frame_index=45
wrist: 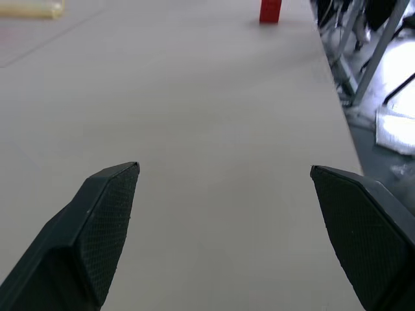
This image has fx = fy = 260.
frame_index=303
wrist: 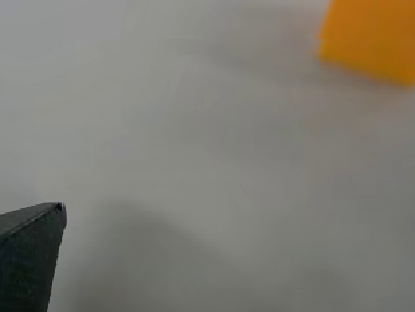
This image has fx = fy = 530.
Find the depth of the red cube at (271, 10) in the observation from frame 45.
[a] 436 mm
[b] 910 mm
[a]

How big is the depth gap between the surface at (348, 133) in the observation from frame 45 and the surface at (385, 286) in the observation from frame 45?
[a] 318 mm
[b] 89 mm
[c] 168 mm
[c]

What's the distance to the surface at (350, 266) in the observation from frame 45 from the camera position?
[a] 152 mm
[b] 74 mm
[b]

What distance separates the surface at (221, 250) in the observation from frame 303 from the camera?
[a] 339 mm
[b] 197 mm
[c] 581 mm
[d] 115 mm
[d]

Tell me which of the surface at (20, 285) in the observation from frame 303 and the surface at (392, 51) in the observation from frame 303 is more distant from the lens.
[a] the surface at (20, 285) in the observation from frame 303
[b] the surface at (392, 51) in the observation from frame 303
[b]

